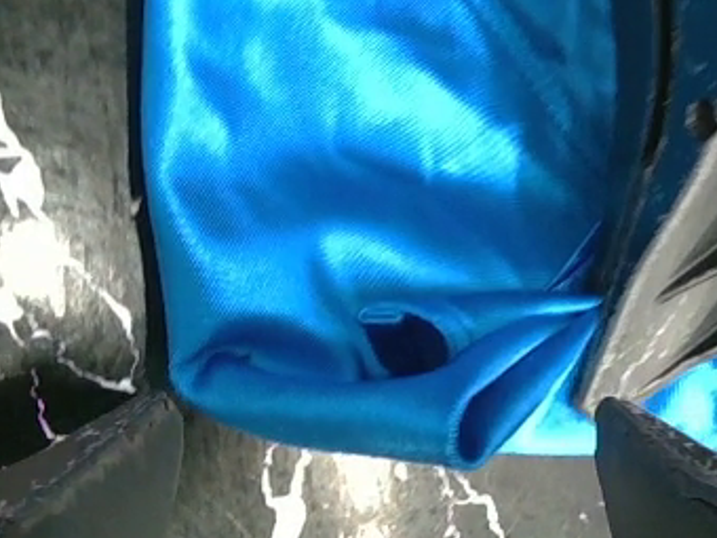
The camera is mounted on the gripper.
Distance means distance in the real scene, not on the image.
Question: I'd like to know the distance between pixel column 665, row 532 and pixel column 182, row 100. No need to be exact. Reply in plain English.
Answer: That's roughly 110 mm.

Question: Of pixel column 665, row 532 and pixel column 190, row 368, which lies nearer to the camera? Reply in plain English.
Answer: pixel column 665, row 532

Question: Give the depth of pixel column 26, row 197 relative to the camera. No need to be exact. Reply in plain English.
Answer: The camera is 145 mm from pixel column 26, row 197.

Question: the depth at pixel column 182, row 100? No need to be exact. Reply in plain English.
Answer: The depth is 155 mm.

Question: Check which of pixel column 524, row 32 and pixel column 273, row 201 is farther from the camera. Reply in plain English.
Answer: Probably pixel column 524, row 32.

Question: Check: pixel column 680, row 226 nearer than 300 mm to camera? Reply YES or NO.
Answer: YES

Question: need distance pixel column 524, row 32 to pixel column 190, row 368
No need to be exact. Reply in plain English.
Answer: approx 118 mm

